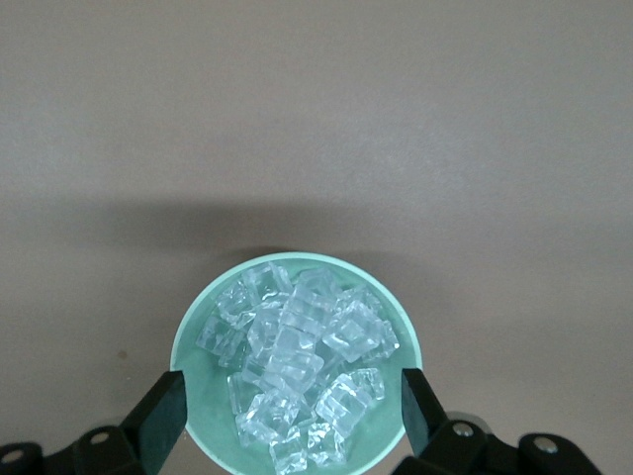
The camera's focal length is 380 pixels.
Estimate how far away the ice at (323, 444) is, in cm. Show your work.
Real size ≈ 2.1 cm
Opposite edges: (308, 444), (344, 444)
Apparent size = 344 - 308 = 36 px
Depth = focal length × real size / apparent size = 380 × 2.1 / 36 = 22.2 cm
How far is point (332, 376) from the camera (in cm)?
22.0
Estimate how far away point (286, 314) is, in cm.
21.3
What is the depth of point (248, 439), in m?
0.220
